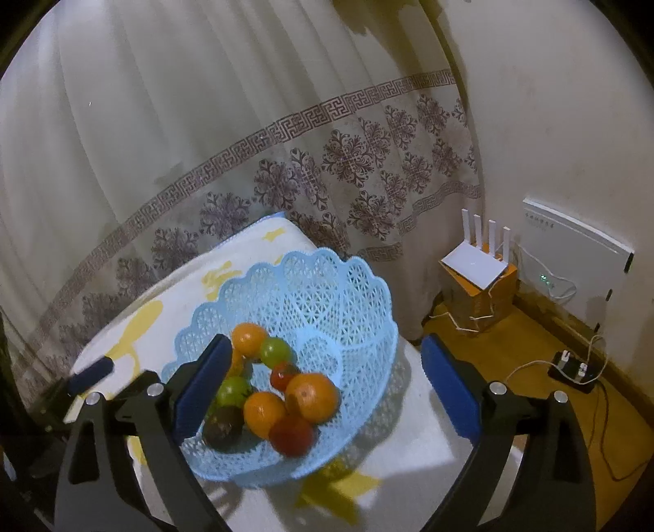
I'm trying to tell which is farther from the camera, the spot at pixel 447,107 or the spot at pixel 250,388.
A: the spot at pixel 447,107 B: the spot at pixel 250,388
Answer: A
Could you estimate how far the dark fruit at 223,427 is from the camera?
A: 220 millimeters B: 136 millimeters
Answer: B
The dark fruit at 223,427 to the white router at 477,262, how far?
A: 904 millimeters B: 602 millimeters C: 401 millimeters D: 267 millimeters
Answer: A
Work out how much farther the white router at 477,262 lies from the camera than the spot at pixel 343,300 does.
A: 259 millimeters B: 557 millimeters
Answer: B
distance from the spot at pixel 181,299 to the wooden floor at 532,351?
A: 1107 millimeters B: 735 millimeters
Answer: A
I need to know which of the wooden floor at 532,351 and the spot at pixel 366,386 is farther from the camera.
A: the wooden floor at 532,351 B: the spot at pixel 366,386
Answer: A
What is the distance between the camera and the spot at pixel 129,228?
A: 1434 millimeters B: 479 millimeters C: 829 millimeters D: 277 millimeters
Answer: B
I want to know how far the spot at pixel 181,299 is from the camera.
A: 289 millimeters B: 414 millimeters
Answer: B
